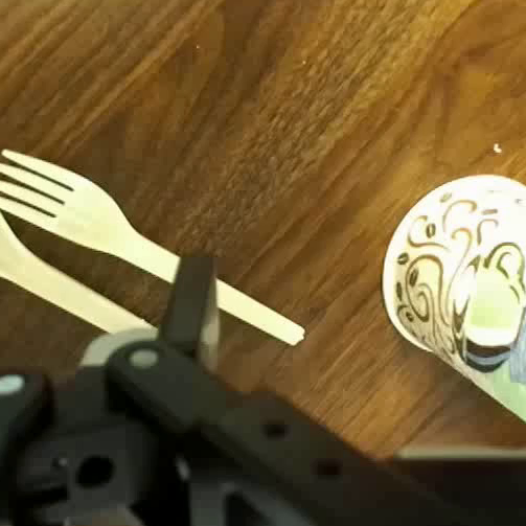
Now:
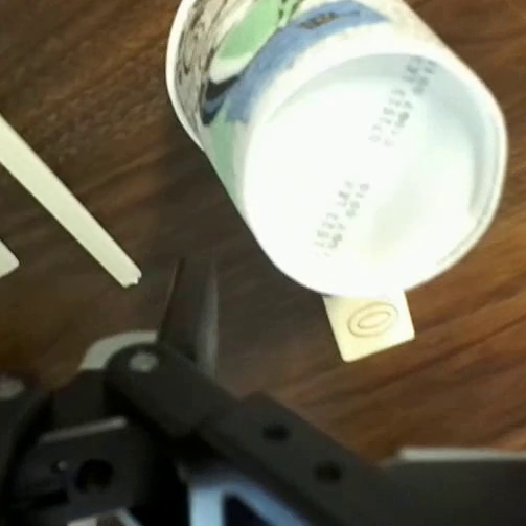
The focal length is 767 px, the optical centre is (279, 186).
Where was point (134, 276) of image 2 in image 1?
[297, 334]
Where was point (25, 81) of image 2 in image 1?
[166, 210]
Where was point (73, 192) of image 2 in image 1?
[230, 283]
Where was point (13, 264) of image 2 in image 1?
hidden
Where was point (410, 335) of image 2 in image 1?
out of view
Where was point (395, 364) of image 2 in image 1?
out of view
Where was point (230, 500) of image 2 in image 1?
on the gripper
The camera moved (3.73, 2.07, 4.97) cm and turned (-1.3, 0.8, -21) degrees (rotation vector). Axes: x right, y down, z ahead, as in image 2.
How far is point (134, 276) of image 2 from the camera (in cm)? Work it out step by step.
Match in image 1: (297, 334)
Lens distortion: small
With the camera's turn undone = (297, 334) rotated by (1.3, -0.8, 21) degrees = (236, 311)
Shift in x = 236 − 134 = 102 px
Pixels from centre = 236 − 279 = -43 px
Depth = (focal length × move right − pixels from centre × move ahead) / shift = (767 × 3.73 − (-43) × 4.97) / 102 = (2860.91 − (-213.71)) / 102 = 3074.62 / 102 = 30.1 cm
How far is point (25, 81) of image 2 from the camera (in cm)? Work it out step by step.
Match in image 1: (166, 210)
Lens distortion: small
With the camera's turn undone = (166, 210) rotated by (1.3, -0.8, 21) degrees = (157, 149)
Shift in x = 157 − 25 = 132 px
Pixels from centre = 157 − 279 = -122 px
Depth = (focal length × move right − pixels from centre × move ahead) / shift = (767 × 3.73 − (-122) × 4.97) / 132 = (2860.91 − (-606.34)) / 132 = 3467.25 / 132 = 26.3 cm
